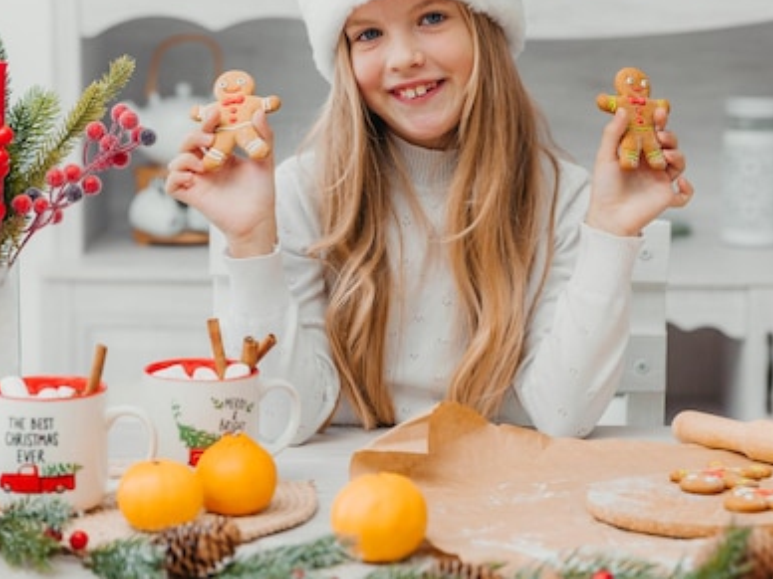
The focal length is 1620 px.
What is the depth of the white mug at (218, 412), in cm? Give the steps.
Endpoints: (146, 411), (301, 411)
Real span ~ 12.6 cm
Span in the image = 301 - 146 = 155 px
Depth = focal length * real span / span in the image = 1620 * 12.6 / 155 = 131.7 cm
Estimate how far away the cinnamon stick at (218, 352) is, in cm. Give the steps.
Endpoints: (211, 317), (223, 379)
Real span ~ 5.1 cm
Span in the image = sqrt((223 - 211)**2 + (379 - 317)**2) = 63 px
Depth = focal length * real span / span in the image = 1620 * 5.1 / 63 = 131.1 cm
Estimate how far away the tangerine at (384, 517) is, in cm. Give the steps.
Endpoints: (329, 517), (427, 517)
Real span ~ 6.8 cm
Span in the image = 427 - 329 = 98 px
Depth = focal length * real span / span in the image = 1620 * 6.8 / 98 = 112.4 cm
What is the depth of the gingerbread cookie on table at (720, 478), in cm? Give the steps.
Endpoints: (669, 481), (771, 470)
Real span ~ 7.9 cm
Span in the image = sqrt((771 - 669)**2 + (481 - 470)**2) = 103 px
Depth = focal length * real span / span in the image = 1620 * 7.9 / 103 = 124.3 cm
